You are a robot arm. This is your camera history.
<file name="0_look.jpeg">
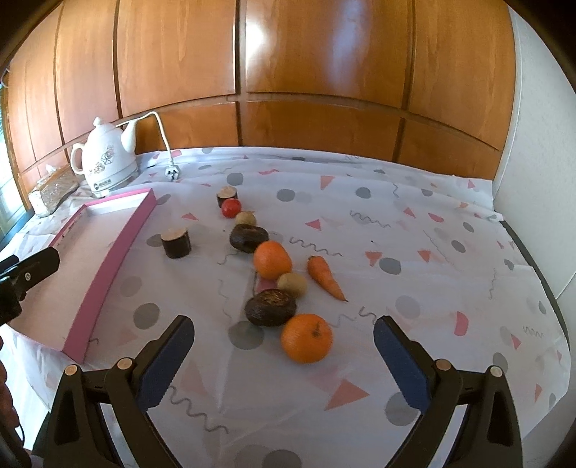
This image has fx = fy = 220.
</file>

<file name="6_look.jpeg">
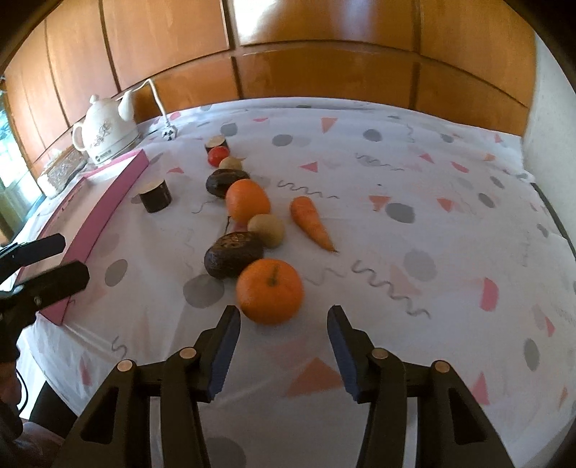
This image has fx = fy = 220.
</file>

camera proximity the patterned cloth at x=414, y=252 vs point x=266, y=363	Point x=266, y=363.
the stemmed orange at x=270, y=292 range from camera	110mm.
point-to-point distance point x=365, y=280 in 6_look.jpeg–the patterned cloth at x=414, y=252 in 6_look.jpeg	56mm.
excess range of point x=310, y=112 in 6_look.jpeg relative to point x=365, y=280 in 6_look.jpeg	218mm.
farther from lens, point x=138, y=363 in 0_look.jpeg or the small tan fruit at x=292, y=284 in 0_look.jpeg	The small tan fruit at x=292, y=284 in 0_look.jpeg.
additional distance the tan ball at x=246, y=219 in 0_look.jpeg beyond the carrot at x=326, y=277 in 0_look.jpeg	63mm.
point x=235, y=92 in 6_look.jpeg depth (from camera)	409mm.
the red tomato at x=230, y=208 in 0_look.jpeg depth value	305mm.
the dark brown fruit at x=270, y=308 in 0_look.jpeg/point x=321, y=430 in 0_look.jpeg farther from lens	The dark brown fruit at x=270, y=308 in 0_look.jpeg.
